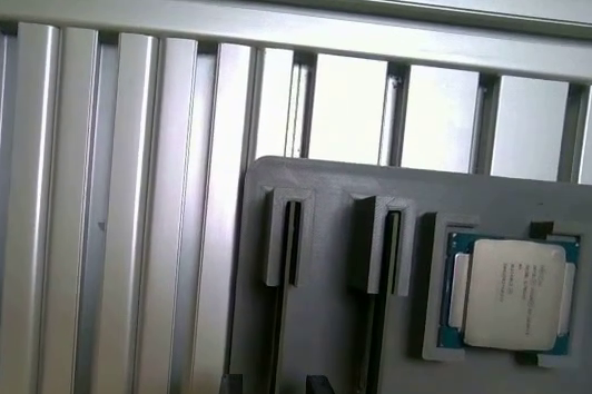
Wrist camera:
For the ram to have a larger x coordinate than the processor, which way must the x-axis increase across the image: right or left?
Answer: left
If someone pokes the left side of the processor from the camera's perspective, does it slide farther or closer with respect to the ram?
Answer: farther
